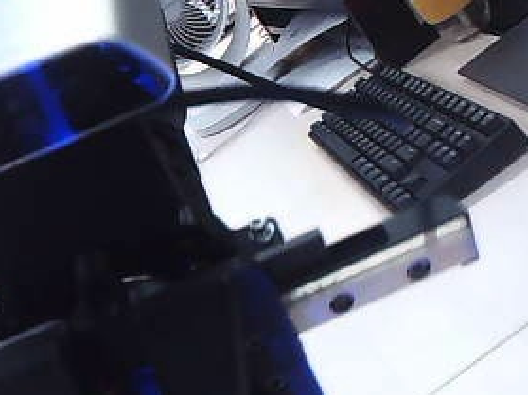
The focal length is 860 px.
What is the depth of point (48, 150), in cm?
15.2
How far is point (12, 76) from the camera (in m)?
0.134
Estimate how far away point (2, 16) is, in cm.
13.8
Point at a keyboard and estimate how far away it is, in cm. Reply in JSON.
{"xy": [443, 144], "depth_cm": 81.3}
